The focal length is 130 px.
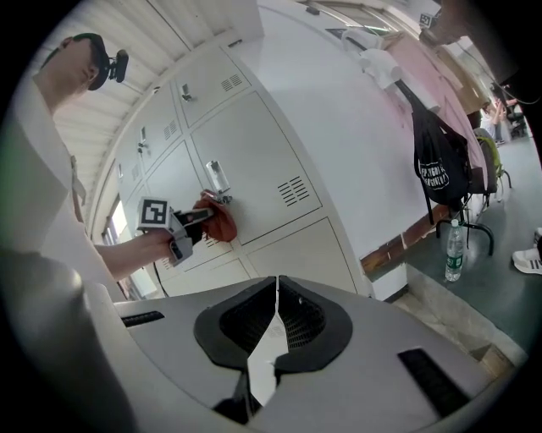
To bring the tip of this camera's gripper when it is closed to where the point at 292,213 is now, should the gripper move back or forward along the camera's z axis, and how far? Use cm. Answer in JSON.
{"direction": "forward", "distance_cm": 23.5}

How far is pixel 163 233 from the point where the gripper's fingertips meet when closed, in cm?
25.7

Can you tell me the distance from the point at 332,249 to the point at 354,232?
1.726 ft

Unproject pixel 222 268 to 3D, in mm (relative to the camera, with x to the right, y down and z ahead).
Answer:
(-173, 178, 394)

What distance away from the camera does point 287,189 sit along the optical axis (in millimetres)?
336

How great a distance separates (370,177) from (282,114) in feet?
2.24

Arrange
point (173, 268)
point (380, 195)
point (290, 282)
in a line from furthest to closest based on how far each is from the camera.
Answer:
point (380, 195) → point (173, 268) → point (290, 282)

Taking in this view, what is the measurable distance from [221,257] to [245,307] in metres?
0.37

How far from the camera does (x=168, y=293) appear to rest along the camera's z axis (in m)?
0.46

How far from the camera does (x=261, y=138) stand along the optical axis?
0.33 m

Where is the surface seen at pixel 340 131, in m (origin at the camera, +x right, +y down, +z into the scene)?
(0.410, -0.523, 0.662)

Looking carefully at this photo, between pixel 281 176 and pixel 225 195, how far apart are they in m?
0.16

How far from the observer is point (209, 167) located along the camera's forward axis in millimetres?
357

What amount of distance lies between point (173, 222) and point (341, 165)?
0.84 meters

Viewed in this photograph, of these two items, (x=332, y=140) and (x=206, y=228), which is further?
(x=332, y=140)

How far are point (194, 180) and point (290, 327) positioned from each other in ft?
1.46

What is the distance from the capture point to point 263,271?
0.37 m

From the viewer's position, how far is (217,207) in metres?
0.33

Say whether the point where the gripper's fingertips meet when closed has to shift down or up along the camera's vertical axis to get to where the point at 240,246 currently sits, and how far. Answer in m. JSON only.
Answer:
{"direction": "down", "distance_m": 0.041}

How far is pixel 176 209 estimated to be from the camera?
15.43 inches

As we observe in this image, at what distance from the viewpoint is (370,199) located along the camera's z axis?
27.21 inches

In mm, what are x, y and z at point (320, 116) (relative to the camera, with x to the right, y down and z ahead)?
(294, -630, 666)

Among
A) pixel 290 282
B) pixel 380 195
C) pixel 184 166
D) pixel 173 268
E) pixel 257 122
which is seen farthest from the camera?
pixel 380 195

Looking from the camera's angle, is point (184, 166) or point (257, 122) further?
point (184, 166)

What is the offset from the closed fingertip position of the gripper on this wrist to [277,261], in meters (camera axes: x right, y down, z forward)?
(0.017, 0.084, 0.257)

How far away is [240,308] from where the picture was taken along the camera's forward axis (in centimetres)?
6.2

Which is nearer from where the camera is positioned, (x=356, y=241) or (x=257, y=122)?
(x=257, y=122)
